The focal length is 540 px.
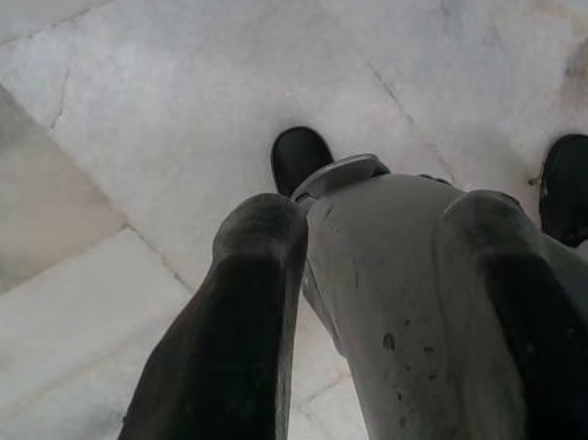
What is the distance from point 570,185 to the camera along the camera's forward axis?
0.569 m

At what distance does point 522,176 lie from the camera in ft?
1.992

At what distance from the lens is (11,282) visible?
61.2 cm

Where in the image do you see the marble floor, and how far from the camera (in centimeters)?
(103, 85), 56.8 centimeters

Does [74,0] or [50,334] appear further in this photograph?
[50,334]

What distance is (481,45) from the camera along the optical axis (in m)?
0.574

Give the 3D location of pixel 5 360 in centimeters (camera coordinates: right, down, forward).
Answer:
(-32.3, 15.7, 63.2)

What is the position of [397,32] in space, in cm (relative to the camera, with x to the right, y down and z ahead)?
(11.0, -20.1, 56.4)

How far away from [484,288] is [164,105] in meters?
0.541

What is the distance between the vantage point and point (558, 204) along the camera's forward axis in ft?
1.864

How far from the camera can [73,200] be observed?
594 millimetres

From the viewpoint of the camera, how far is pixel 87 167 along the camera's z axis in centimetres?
58.6

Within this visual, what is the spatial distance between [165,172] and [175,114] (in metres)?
0.063

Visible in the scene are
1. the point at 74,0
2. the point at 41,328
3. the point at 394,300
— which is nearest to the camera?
the point at 394,300

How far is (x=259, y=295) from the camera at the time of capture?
6.8cm

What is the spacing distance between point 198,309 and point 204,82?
0.531 m

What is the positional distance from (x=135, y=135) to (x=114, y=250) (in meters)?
0.129
